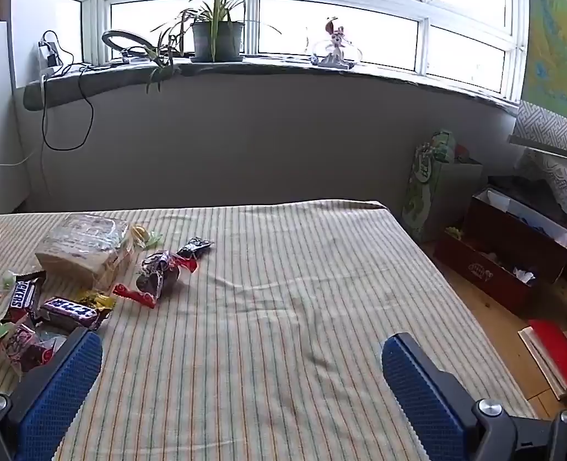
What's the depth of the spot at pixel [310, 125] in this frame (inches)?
32.6 in

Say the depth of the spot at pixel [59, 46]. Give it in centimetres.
75.5 cm

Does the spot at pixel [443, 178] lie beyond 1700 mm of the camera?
no

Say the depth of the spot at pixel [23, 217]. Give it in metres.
0.417 m

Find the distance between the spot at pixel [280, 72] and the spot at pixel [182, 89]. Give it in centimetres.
23.5 cm

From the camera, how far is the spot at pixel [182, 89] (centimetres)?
72.8 cm

